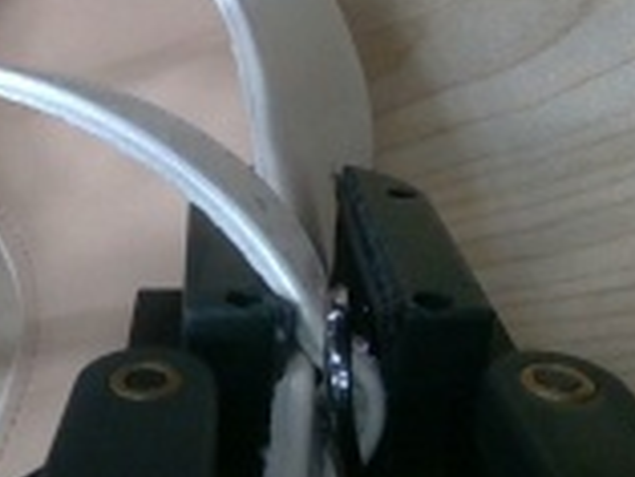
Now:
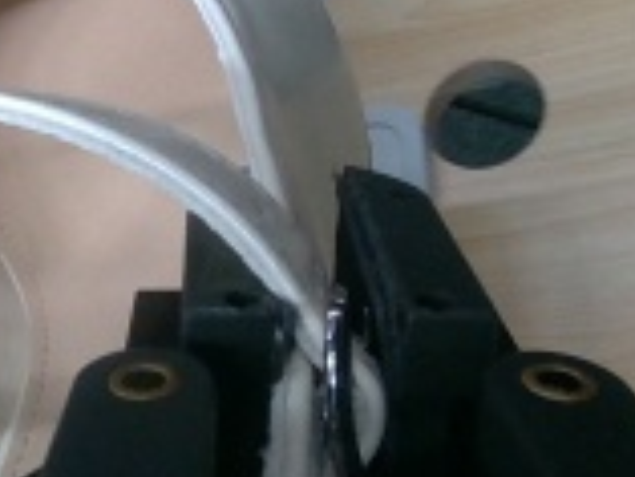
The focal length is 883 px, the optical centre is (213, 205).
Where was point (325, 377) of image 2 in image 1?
moved
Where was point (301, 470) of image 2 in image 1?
moved
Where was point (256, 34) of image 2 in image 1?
moved
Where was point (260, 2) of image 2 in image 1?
moved
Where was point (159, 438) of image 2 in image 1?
on the gripper
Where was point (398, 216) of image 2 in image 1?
on the gripper
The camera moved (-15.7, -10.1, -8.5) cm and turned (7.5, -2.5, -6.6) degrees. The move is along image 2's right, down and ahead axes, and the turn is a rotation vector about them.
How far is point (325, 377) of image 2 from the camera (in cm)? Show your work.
In image 1: it moved, so can't triangulate
Depth by eye ≈ 8.1 cm
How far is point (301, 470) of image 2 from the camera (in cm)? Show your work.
In image 1: it moved, so can't triangulate
Depth by eye ≈ 7.6 cm
